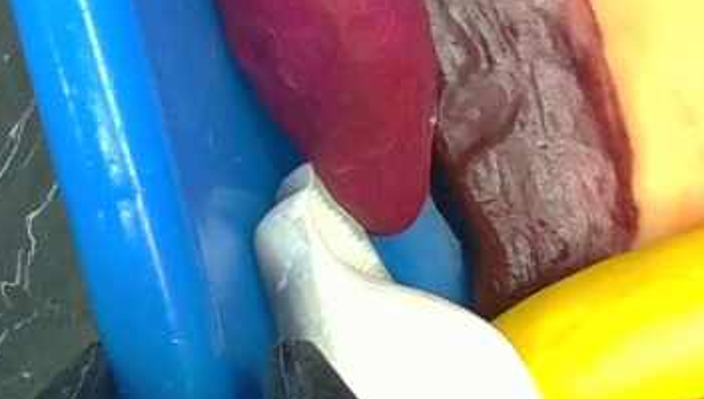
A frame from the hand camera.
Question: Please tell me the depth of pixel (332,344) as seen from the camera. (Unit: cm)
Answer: 16.1

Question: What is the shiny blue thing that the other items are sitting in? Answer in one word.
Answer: Container

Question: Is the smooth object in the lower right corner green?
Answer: No, it is yellow.

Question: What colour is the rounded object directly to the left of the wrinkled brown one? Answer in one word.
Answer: Red

